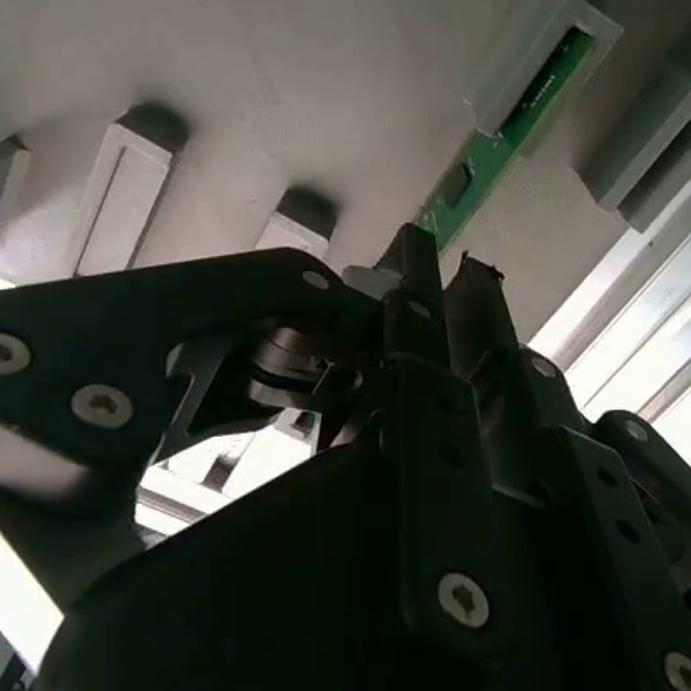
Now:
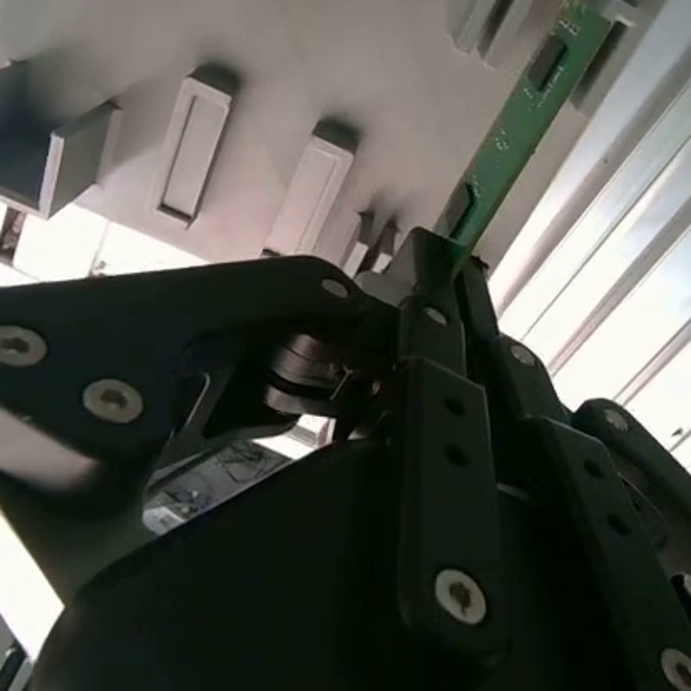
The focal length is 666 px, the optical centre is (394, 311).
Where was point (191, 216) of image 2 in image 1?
hidden
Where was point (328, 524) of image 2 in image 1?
on the gripper
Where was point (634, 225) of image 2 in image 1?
[686, 324]
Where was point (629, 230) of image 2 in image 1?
[679, 329]
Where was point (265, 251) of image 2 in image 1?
hidden
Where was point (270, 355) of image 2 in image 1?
on the gripper
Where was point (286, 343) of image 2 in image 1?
on the gripper
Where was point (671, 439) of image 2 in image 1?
out of view
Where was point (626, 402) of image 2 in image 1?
hidden
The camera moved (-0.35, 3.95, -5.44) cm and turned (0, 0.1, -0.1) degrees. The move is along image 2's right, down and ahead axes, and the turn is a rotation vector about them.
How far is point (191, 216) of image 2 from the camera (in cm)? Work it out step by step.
Match in image 1: hidden, so can't triangulate
Depth by eye ≈ 26.3 cm
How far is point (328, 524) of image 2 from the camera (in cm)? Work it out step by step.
Match in image 1: it moves with the camera, so can't triangulate
Depth by eye ≈ 7.6 cm
